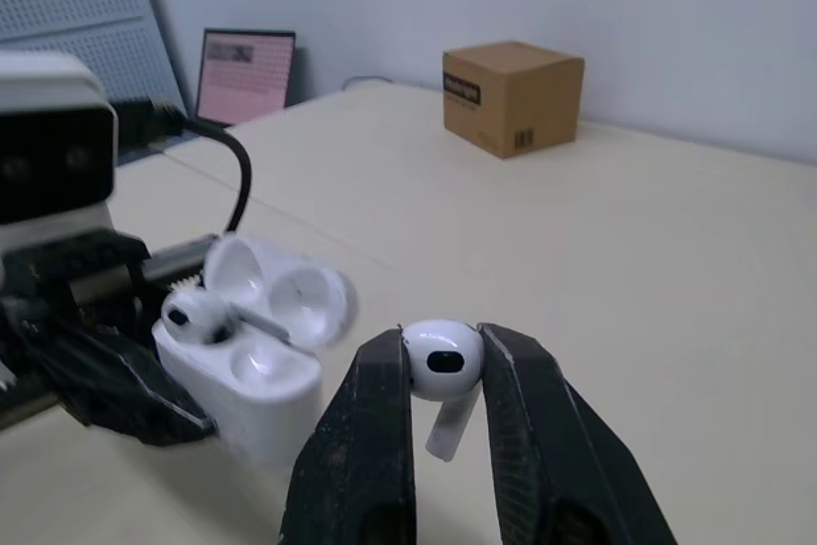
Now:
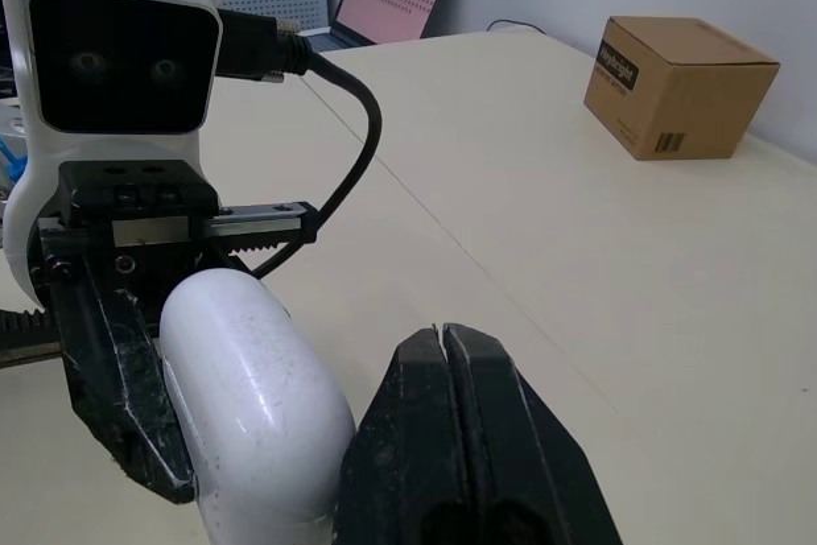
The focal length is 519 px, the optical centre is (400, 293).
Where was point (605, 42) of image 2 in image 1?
[446, 73]
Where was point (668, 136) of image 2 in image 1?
[521, 134]
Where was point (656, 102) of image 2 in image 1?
[502, 108]
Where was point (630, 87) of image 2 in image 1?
[478, 103]
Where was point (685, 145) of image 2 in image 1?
[537, 138]
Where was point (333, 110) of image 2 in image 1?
[225, 182]
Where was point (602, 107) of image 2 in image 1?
[461, 126]
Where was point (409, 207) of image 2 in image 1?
[322, 243]
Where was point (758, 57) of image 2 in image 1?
[566, 57]
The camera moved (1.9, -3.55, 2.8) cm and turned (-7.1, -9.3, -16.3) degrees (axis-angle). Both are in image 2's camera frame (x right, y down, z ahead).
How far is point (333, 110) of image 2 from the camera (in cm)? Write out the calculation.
Match in image 1: (225, 182)
Lens distortion: small
Corrected for the turn = (225, 182) rotated by (7.1, 9.3, 16.3) degrees = (356, 85)
Shift in y = 85 - 110 = -25 px
Pixels from centre = 85 - 293 = -208 px
Depth = (focal length * move down - pixels from centre * move ahead) / shift = (519 * (-3.55) - (-208) * 2.8) / (-25) = (-1842.45 - (-582.4)) / (-25) = -1260.05 / (-25) = 50.4 cm
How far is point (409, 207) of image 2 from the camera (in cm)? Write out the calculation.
Match in image 1: (322, 243)
Lens distortion: small
Corrected for the turn = (322, 243) rotated by (7.1, 9.3, 16.3) degrees = (432, 170)
Shift in y = 170 - 207 = -37 px
Pixels from centre = 170 - 293 = -123 px
Depth = (focal length * move down - pixels from centre * move ahead) / shift = (519 * (-3.55) - (-123) * 2.8) / (-37) = (-1842.45 - (-344.4)) / (-37) = -1498.05 / (-37) = 40.5 cm
